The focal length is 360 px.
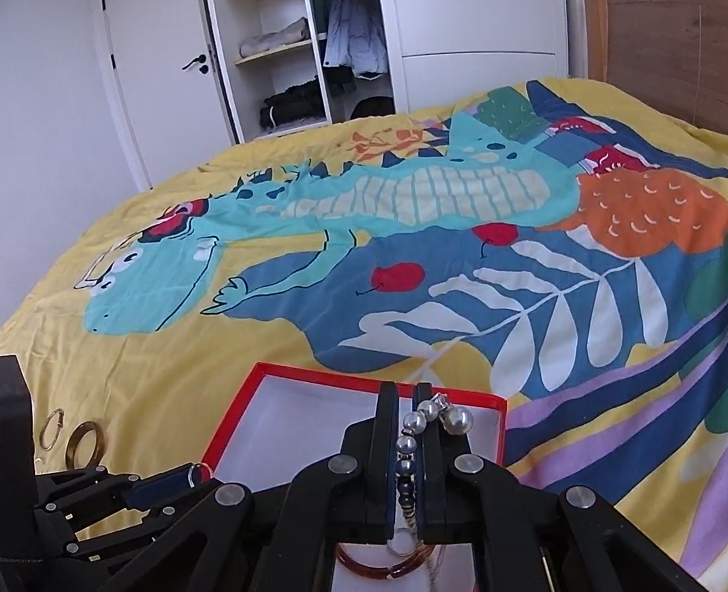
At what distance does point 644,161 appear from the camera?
0.408 meters

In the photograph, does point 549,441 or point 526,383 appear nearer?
point 549,441

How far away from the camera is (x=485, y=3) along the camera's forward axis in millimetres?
988

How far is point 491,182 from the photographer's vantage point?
546 mm

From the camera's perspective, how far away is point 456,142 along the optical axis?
0.736m

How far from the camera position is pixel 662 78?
575 mm

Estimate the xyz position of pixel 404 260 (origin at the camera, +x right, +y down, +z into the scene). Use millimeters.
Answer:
(49, -43, 431)

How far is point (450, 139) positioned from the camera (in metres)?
0.750

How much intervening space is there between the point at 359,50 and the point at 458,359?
1348 mm

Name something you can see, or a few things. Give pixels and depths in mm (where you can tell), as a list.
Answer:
- amber bangle [382,572]
- pearl strand [417,426]
- box [232,417]: 268 mm

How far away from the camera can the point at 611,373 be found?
0.782ft

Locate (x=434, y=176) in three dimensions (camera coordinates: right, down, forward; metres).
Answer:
(0.119, -0.210, 0.601)

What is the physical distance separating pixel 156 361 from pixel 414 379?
0.309 metres

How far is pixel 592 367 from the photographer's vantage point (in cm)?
25.1

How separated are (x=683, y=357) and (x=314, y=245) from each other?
0.458 meters

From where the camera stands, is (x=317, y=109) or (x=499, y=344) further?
(x=317, y=109)

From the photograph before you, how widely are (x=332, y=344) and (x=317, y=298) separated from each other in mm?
80

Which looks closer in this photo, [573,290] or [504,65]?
[573,290]
